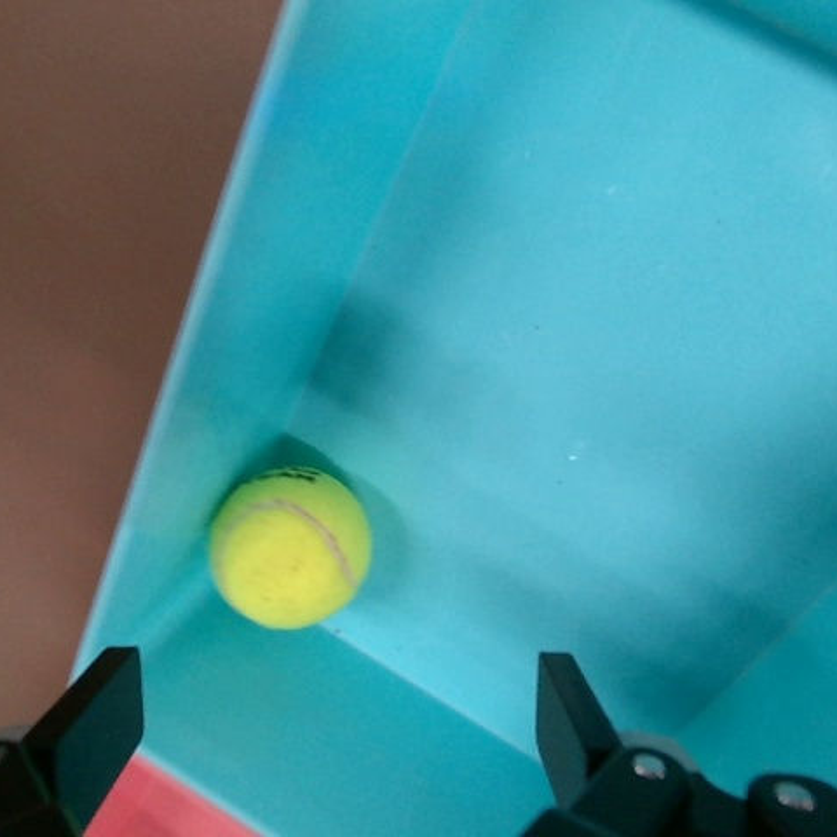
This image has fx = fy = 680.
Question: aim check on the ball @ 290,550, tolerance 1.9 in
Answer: yes

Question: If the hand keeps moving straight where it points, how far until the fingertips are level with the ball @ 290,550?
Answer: 99 mm more.

